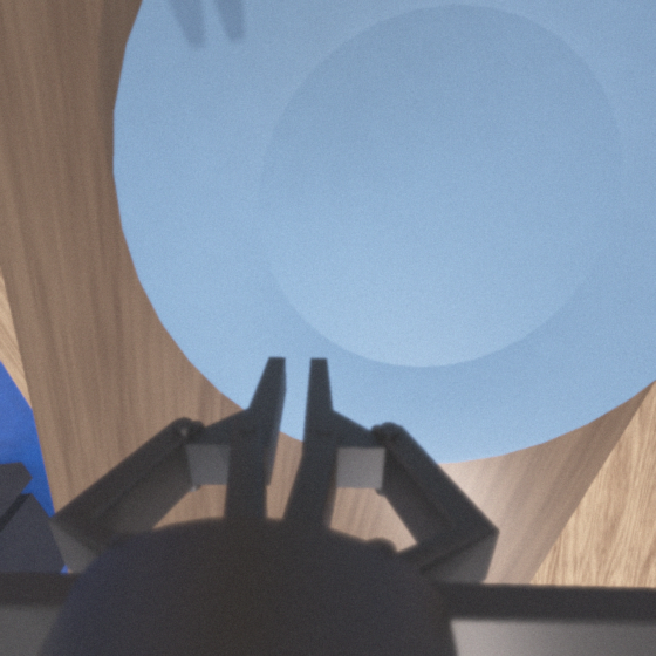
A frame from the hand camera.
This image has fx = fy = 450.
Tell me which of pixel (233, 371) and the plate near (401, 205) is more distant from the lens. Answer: Pixel (233, 371).
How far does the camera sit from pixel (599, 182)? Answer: Approx. 0.178 meters.
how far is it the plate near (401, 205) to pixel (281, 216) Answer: Approx. 0.051 meters.
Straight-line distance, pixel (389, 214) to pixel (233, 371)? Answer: Approx. 0.105 meters.
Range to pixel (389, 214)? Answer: Approx. 0.189 meters.
